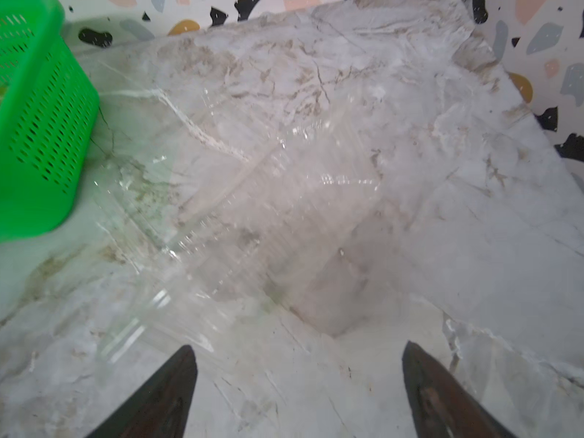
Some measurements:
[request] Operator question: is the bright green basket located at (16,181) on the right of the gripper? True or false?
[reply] false
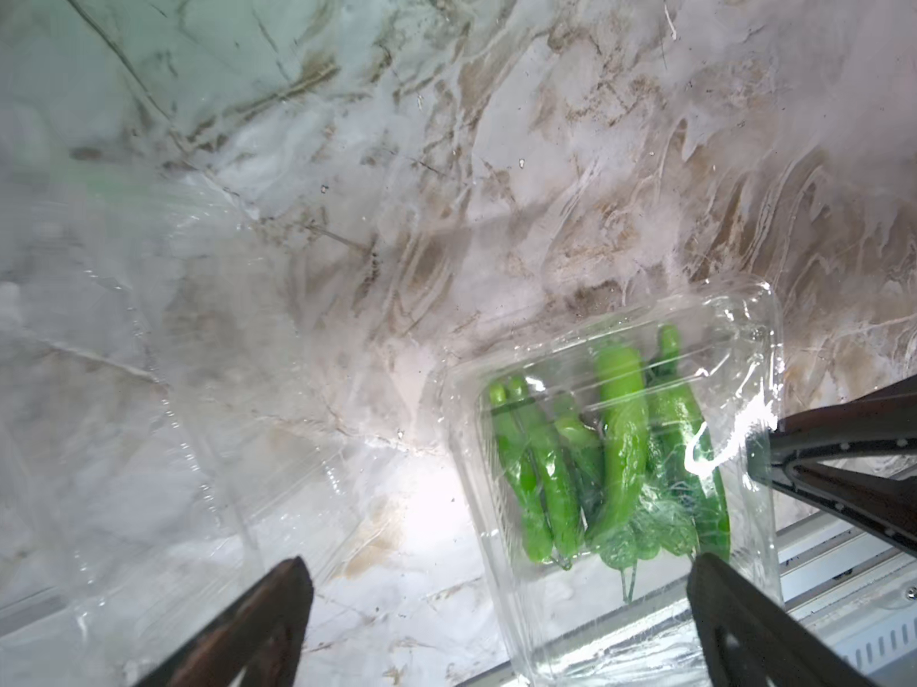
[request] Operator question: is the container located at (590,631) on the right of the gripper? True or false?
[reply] true
